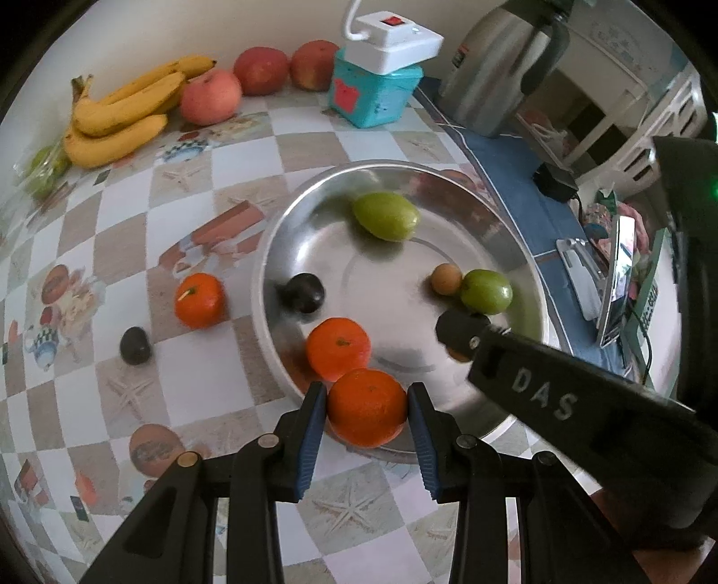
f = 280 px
Prompt: How far away does point 255,235 sit from the point where this was shot (millimeters)?
Response: 196 mm

Prompt: Estimate, in the real 3D scene, the distance from point 255,235 to point 580,260. Use millimeters.
Response: 393 mm

Prompt: Who's farther from the camera here, point 580,260 or point 224,183?
Response: Point 580,260

Prompt: Based on this photo, what's the distance between point 224,183 and point 579,224 (millimeters)?
Response: 488 mm

Prompt: Is it the case that point 317,241 is closer to the camera than point 579,224? Yes or no?
Response: Yes

Prompt: Check whether point 590,253 lies at a greater depth than point 282,369. Yes or no?
Response: Yes

Prompt: Based on this photo, what's the distance between point 590,253 and point 317,241 (millimeters)?
Response: 407 mm

